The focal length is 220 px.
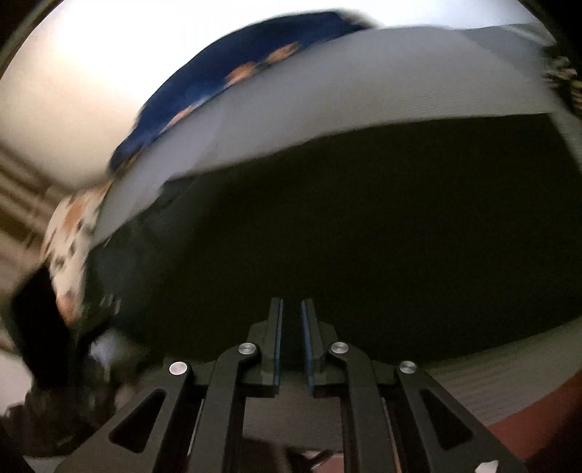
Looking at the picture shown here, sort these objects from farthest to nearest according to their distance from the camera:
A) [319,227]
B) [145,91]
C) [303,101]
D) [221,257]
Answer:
1. [145,91]
2. [303,101]
3. [221,257]
4. [319,227]

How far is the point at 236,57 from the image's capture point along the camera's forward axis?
0.318 meters

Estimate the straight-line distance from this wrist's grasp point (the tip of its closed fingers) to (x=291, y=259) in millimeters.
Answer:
53

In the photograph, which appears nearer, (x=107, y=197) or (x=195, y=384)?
(x=195, y=384)

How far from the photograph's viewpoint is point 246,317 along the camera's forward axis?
17.5 cm

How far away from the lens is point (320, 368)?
2.80 inches

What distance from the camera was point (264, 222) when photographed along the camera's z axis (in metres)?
0.200

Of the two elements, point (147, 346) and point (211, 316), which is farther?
point (147, 346)

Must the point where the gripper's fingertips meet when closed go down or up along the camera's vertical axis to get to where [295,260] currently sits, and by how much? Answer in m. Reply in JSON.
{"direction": "up", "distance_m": 0.026}

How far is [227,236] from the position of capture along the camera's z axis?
0.213m

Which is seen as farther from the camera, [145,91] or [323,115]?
[145,91]

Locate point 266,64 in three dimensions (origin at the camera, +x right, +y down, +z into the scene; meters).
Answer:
(-0.045, -0.363, 0.336)

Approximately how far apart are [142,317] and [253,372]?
9.78 inches

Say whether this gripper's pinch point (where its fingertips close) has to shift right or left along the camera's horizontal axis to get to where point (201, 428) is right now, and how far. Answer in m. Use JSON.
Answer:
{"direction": "left", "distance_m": 0.024}

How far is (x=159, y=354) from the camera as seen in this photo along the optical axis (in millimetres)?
205

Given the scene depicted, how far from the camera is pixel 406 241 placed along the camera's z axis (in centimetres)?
13.8

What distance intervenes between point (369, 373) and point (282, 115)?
291 mm

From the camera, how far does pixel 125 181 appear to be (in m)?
0.533

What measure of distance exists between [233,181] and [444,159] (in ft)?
0.687

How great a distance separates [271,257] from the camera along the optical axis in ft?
0.604

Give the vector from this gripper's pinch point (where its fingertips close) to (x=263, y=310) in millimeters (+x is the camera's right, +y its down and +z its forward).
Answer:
(-21, 13, 41)

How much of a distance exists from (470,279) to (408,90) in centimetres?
21.1

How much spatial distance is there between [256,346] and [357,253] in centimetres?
10.1

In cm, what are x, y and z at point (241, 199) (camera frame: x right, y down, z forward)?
(-4.7, -4.8, 22.1)

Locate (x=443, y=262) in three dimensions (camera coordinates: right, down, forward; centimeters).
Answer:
(10.2, 1.0, 12.2)

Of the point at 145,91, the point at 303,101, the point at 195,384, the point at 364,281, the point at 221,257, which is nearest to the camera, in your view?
the point at 195,384

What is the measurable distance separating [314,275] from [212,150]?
0.843 feet
